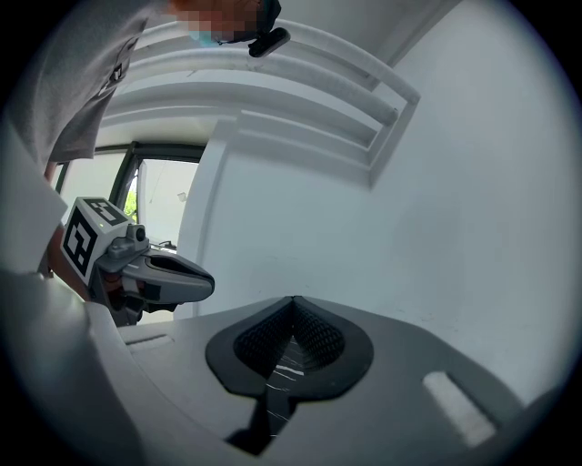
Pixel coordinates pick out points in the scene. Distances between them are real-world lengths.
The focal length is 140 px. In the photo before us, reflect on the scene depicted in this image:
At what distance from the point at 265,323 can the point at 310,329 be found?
1.17 inches

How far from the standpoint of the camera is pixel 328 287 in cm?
71.3

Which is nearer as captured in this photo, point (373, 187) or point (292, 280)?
point (292, 280)

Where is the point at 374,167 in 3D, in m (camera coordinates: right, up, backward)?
(0.555, 0.434, -0.808)

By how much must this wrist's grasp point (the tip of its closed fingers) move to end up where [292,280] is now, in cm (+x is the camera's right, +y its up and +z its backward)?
(0.5, -19.6, -56.5)

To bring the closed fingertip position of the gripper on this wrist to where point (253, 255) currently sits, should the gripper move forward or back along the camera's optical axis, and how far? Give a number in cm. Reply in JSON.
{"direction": "forward", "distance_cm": 52.9}

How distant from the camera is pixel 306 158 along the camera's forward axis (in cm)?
74.0

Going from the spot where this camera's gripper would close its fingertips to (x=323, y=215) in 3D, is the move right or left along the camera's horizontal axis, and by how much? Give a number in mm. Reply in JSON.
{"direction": "right", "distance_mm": 174}

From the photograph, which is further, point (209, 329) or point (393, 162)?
point (393, 162)

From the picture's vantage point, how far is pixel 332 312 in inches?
2.84

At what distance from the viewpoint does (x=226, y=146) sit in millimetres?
605

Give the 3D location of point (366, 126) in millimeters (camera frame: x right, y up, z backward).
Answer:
(506, 730, -745)

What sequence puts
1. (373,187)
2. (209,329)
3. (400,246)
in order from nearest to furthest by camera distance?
(209,329), (400,246), (373,187)

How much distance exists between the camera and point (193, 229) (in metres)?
0.536

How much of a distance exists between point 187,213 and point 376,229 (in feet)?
3.297

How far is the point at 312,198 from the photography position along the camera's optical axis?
728 millimetres

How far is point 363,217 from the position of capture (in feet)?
2.629

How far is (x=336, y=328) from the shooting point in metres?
0.057

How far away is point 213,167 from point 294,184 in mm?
417

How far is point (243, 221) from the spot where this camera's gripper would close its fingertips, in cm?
58.3

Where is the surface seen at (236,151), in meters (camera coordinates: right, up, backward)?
(-0.296, 0.425, -0.640)

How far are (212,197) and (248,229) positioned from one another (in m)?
0.235

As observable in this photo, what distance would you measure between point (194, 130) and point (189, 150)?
0.176 metres

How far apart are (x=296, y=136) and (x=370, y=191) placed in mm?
595

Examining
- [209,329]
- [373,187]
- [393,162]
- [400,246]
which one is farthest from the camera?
[373,187]

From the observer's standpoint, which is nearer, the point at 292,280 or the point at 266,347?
the point at 266,347

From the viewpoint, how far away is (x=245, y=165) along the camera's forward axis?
0.649 metres
